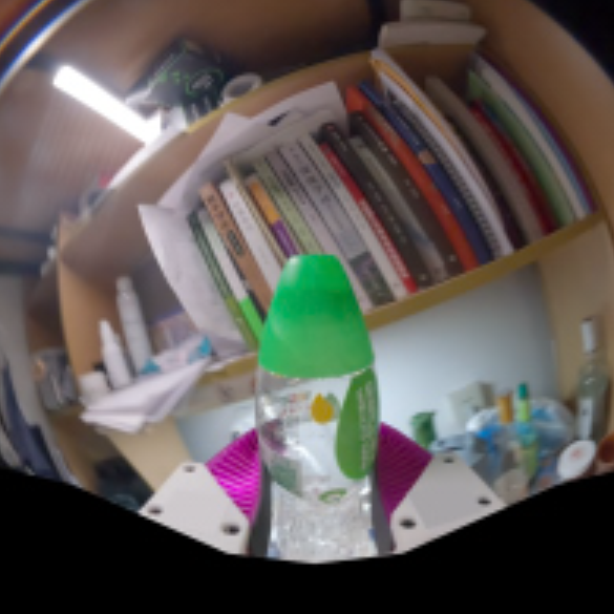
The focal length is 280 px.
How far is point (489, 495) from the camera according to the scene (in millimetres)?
58

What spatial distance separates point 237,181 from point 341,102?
180 mm

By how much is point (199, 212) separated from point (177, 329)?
31.6cm

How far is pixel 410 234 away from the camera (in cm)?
30.6

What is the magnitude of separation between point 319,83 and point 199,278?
0.349 m

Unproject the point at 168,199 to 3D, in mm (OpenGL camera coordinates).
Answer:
(-204, 157, -345)

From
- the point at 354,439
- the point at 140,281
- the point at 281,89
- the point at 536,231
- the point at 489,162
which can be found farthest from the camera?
the point at 140,281

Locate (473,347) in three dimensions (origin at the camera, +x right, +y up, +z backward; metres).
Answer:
(0.408, -0.098, -0.582)

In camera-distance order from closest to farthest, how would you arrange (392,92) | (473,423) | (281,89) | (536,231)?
1. (536,231)
2. (392,92)
3. (281,89)
4. (473,423)

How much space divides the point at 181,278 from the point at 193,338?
0.134 m

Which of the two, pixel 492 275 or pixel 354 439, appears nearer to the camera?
pixel 354 439

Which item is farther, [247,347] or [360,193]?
[247,347]

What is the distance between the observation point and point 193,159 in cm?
39.1

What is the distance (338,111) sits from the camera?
0.308 m

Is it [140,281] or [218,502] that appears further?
[140,281]

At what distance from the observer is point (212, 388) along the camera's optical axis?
1.223 feet

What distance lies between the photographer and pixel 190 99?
1.100ft

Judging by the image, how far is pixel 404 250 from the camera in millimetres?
304

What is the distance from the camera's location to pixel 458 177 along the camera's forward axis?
0.256 m

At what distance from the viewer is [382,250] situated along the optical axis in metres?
0.313

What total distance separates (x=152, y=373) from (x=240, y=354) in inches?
7.63

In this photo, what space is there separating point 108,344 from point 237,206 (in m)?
0.352

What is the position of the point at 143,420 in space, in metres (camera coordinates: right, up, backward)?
(-0.167, -0.113, -0.225)
